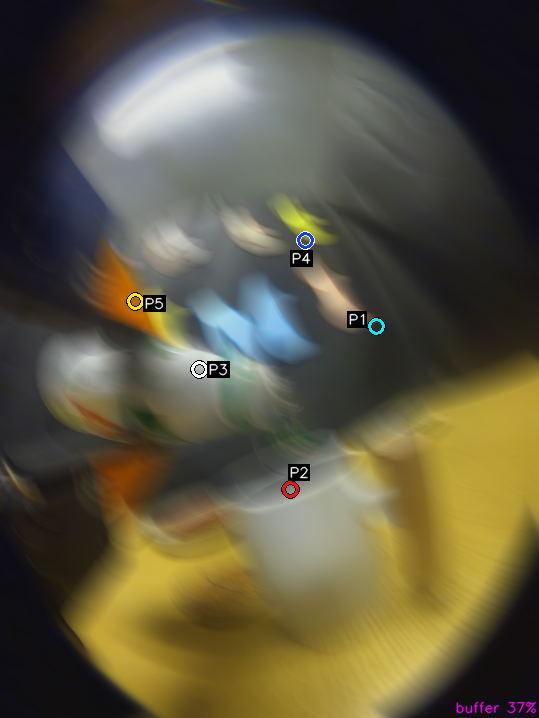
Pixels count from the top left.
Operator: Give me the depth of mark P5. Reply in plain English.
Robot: The camera is 9.8 cm from mark P5.
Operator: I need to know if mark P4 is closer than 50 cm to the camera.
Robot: No.
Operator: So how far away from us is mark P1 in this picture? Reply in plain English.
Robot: 93.6 cm.
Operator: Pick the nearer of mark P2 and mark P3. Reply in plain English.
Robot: Closer: mark P2
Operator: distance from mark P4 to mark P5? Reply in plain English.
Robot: approx 116.1 cm
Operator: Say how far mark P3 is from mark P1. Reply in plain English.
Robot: They're about 100.8 cm apart.
